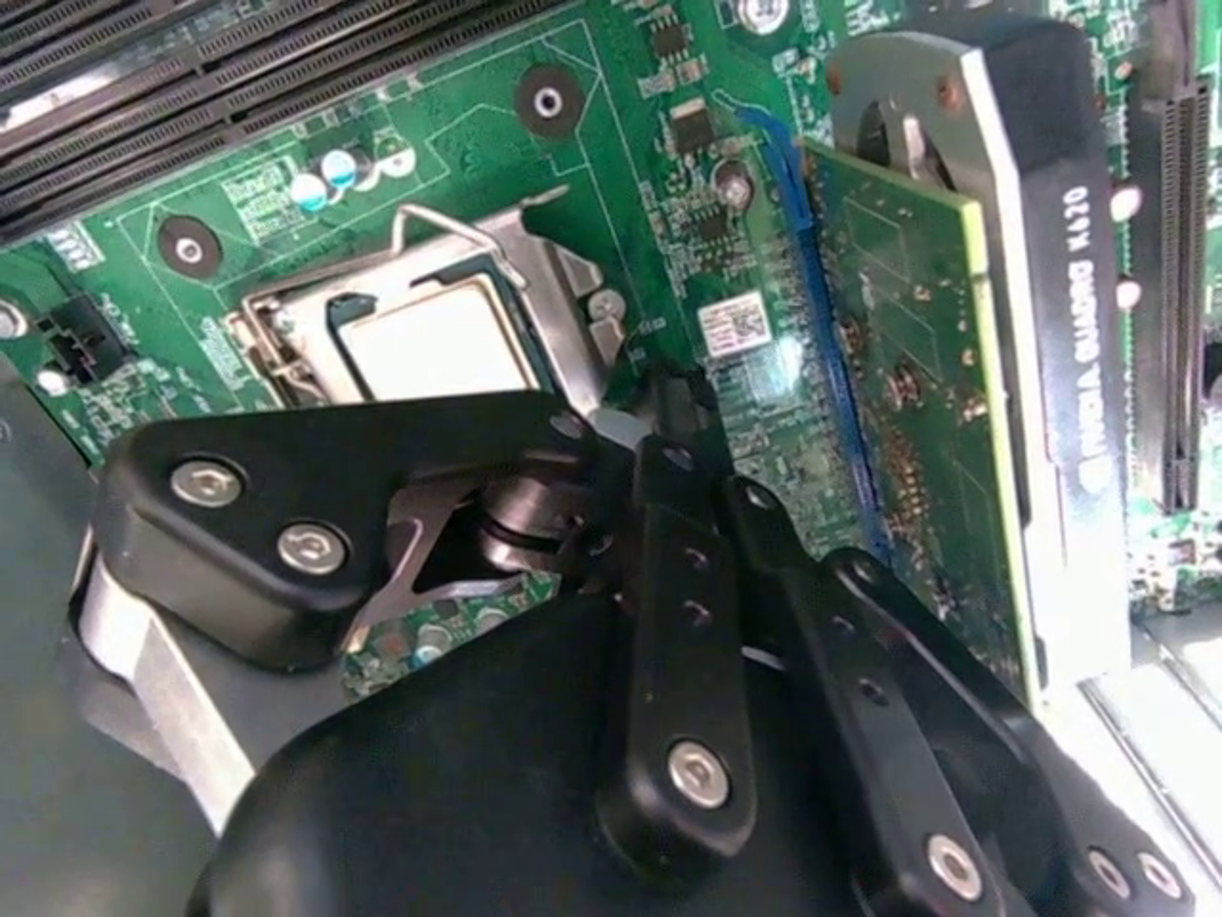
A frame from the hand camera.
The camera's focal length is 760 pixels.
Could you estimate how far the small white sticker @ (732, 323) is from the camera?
15.3 centimeters, roughly.

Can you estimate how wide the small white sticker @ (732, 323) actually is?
About 1.3 centimeters, judging by the image.

